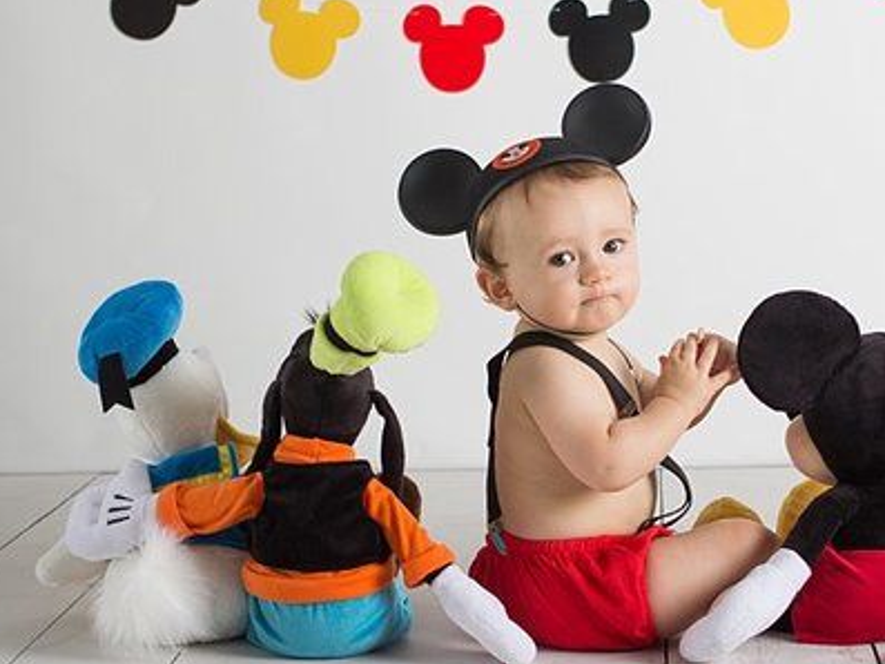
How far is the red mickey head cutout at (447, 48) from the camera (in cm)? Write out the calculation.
Endpoints: (402, 29), (505, 29)
Physical size ≈ 16.5 cm
Apparent size = 505 - 402 = 103 px
Focal length ≈ 1870 px
Depth = focal length · physical size / apparent size = 1870 · 16.5 / 103 = 299.6 cm
